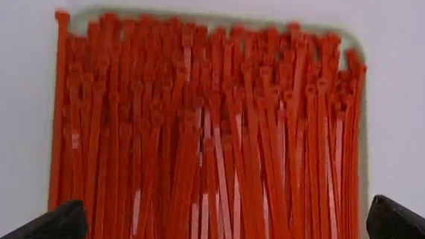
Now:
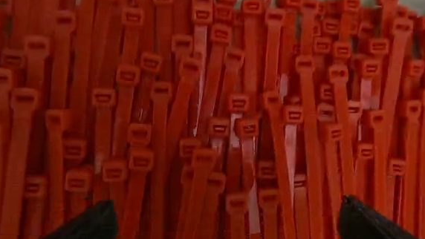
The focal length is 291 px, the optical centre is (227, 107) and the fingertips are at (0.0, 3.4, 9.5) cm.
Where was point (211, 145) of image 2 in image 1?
[195, 111]
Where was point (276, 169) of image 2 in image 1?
[230, 124]
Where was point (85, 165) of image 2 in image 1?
[128, 121]
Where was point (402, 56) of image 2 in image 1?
[303, 61]
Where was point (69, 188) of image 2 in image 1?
[121, 132]
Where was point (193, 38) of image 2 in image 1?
[183, 55]
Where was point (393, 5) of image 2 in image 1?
[296, 32]
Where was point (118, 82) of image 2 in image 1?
[144, 79]
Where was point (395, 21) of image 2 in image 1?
[297, 41]
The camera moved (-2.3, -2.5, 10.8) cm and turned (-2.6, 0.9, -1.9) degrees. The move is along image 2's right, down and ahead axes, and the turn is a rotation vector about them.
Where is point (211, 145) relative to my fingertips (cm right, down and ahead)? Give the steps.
Match in image 1: (195, 111)
Lens distortion: small
With the camera's turn undone = (195, 111) rotated by (2.6, -0.9, 1.9) degrees = (190, 97)
Parallax in y = 97 - 145 = -48 px
Pixels from centre = 97 - 107 = -10 px
Depth = (focal length × move down - pixels from centre × move ahead) / parallax = (291 × (-2.5) - (-10) × 10.8) / (-48) = (-727.5 - (-108)) / (-48) = -619.5 / (-48) = 12.9 cm
Right of the camera = (x - centre x) × depth / focal length = (211 - 227) × 12.9 / 291 = -0.7 cm
Down from the camera = (y - centre y) × depth / focal length = (145 - 107) × 12.9 / 291 = 1.7 cm
Offset = (right, down, depth) - fingertips = (-0.7, 1.7, 12.9) - (0.0, 3.4, 9.5) = (-0.7, -1.7, 3.4) cm
Would the fingertips close on that exact spot? no
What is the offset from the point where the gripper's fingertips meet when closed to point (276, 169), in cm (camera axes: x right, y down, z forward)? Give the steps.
Match in image 1: (230, 124)
Lens distortion: small
With the camera's turn undone = (230, 124) rotated by (2.6, -0.9, 1.9) degrees = (225, 111)
Parallax in y = 111 - 169 = -58 px
Pixels from centre = 111 - 107 = 4 px
Depth = (focal length × move down - pixels from centre × move ahead) / parallax = (291 × (-2.5) - 4 × 10.8) / (-58) = (-727.5 - 43.2) / (-58) = -770.7 / (-58) = 13.3 cm
Right of the camera = (x - centre x) × depth / focal length = (276 - 227) × 13.3 / 291 = 2.2 cm
Down from the camera = (y - centre y) × depth / focal length = (169 - 107) × 13.3 / 291 = 2.8 cm
Offset = (right, down, depth) - fingertips = (2.2, 2.8, 13.3) - (0.0, 3.4, 9.5) = (2.2, -0.6, 3.8) cm
Would the fingertips close on that exact spot? no
